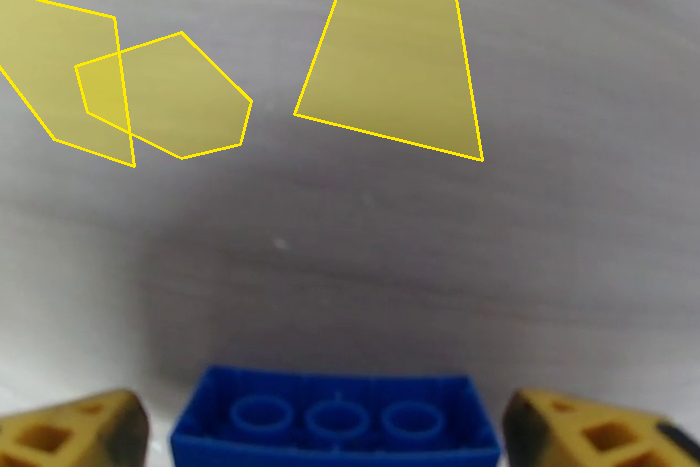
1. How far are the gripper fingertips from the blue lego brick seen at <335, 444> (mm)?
16 millimetres
